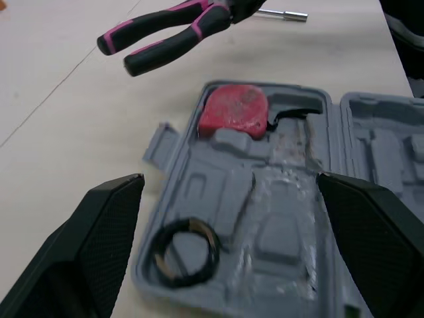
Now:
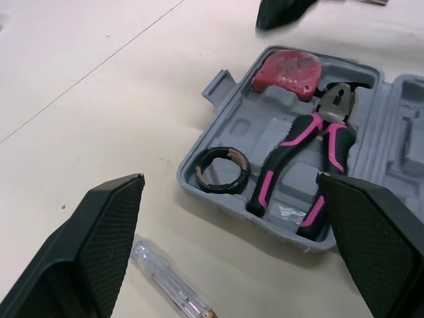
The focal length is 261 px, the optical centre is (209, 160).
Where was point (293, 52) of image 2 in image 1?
[234, 86]
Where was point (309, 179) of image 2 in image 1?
[287, 236]
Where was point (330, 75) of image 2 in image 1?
[277, 104]
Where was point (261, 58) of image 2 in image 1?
[201, 99]
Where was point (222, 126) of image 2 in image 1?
[175, 191]
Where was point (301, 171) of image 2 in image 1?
[276, 228]
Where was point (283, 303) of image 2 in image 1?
out of view
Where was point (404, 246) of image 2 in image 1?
on the gripper
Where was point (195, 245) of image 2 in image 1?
out of view
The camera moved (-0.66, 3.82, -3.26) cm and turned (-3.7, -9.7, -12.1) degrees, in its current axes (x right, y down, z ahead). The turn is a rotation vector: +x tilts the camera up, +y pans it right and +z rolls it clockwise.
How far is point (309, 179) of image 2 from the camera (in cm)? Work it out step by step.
Same point in image 1: (287, 236)
Lens distortion: small
With the camera's turn undone = (287, 236) rotated by (3.7, 9.7, 12.1) degrees = (319, 242)
Shift in y = 242 - 179 = 63 px
Pixels from centre = 242 - 160 = 82 px
Depth = (focal length * move down - pixels from centre * move ahead) / shift = (261 * 3.82 - 82 * (-3.26)) / 63 = (997.02 - (-267.32)) / 63 = 1264.34 / 63 = 20.1 cm
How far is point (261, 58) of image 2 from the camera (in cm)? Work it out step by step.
Same point in image 1: (201, 99)
Lens distortion: small
With the camera's turn undone = (201, 99) rotated by (3.7, 9.7, 12.1) degrees = (261, 84)
Shift in y = 84 - 58 = 26 px
Pixels from centre = 84 - 160 = -76 px
Depth = (focal length * move down - pixels from centre * move ahead) / shift = (261 * 3.82 - (-76) * (-3.26)) / 26 = (997.02 - 247.76) / 26 = 749.26 / 26 = 28.8 cm
